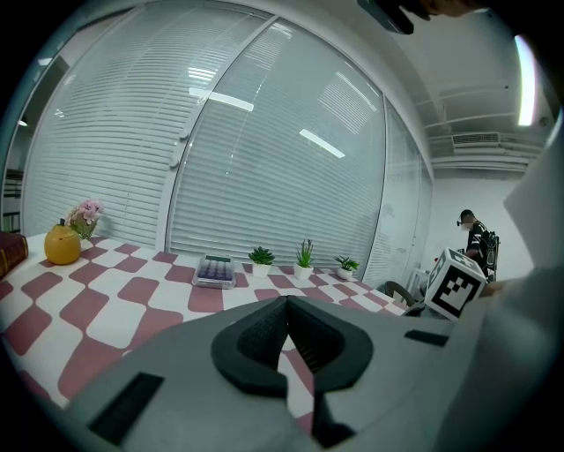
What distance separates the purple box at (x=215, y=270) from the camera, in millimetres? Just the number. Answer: 286
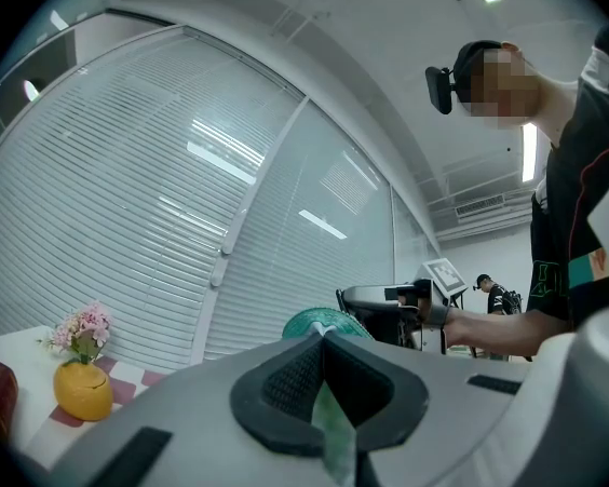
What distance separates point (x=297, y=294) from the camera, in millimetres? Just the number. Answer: 595
